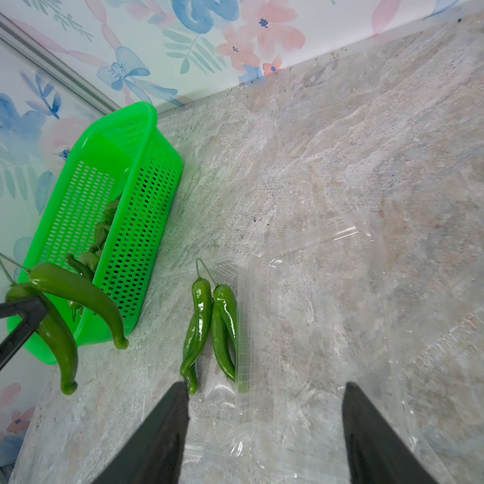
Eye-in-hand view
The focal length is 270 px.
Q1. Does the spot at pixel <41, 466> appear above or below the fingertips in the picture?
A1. below

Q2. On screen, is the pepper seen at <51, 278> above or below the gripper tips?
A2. above

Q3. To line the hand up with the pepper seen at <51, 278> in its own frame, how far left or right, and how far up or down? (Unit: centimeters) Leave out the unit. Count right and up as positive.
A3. [-18.1, -3.6]

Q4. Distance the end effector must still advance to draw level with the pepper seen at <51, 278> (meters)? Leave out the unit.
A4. 0.123

